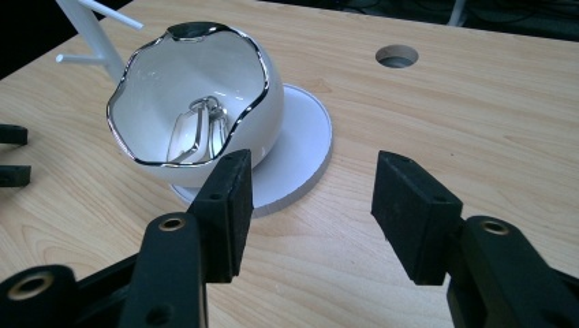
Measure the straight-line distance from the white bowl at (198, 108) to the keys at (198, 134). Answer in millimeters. Around 38 mm.
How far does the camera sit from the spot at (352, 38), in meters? About 0.397 m from the camera.
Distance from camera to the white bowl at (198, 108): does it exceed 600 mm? no
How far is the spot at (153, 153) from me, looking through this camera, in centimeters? Estimated at 24.6 cm.
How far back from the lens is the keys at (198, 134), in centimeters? 25.0 cm or so.
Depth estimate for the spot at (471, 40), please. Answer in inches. 14.1 in, roughly.
